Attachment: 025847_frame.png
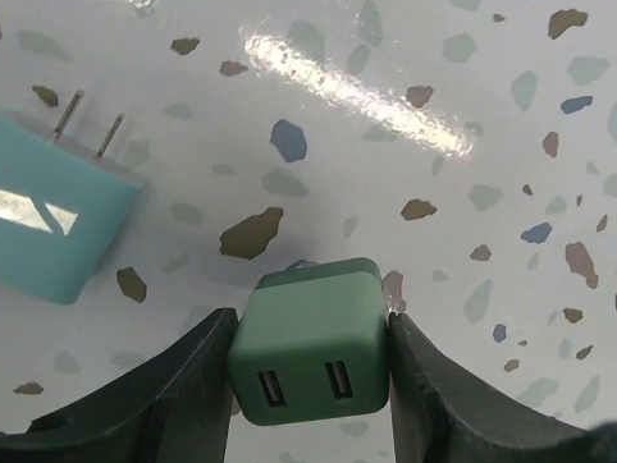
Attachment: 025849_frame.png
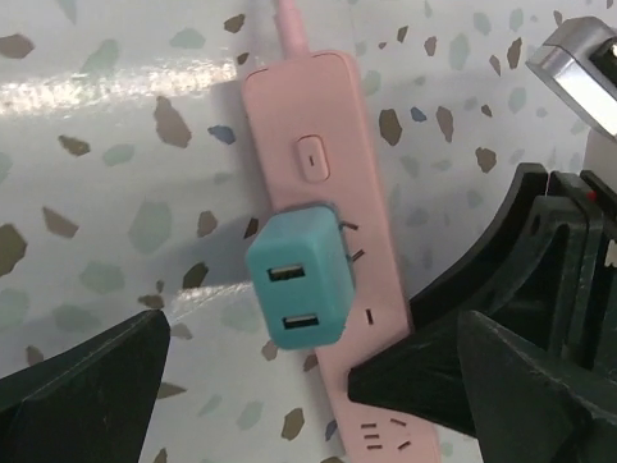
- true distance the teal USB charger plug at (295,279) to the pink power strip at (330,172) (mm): 50
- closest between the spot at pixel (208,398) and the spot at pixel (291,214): spot at pixel (291,214)
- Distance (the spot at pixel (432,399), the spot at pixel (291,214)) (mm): 99
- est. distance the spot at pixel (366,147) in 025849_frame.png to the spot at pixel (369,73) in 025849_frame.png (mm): 74
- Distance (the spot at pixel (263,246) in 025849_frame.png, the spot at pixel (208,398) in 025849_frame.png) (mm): 92
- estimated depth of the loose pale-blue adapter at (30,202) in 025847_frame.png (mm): 142
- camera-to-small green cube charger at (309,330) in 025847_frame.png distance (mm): 124
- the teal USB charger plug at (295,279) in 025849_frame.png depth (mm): 162
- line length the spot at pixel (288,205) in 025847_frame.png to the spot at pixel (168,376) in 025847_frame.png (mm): 101
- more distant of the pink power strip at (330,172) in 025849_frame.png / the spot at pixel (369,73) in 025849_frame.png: spot at pixel (369,73) in 025849_frame.png
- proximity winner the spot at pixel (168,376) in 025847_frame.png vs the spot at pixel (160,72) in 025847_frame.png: spot at pixel (168,376) in 025847_frame.png
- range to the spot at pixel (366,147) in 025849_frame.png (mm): 188
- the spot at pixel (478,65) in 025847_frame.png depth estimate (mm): 191
